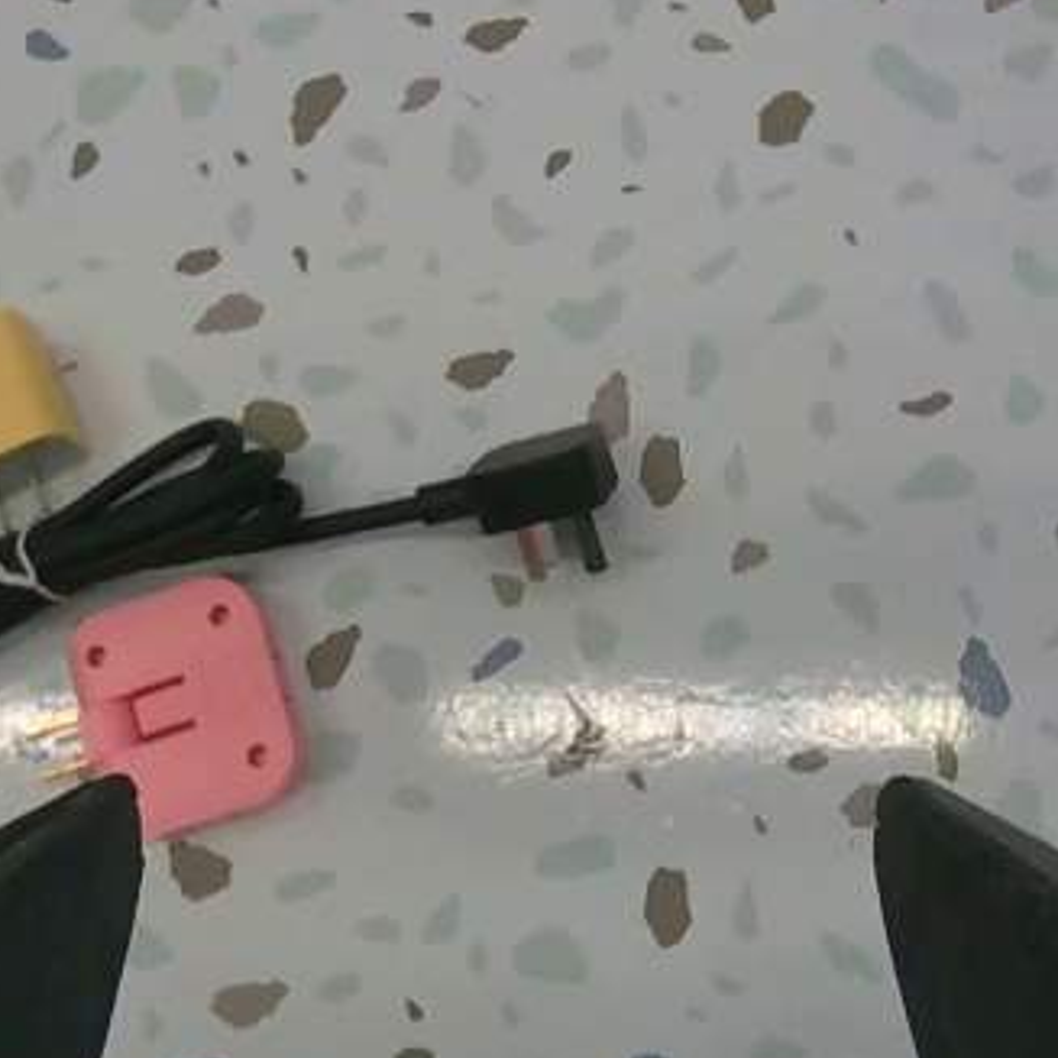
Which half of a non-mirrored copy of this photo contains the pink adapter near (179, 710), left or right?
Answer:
left
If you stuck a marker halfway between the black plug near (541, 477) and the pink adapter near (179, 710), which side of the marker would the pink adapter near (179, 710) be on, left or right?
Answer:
left
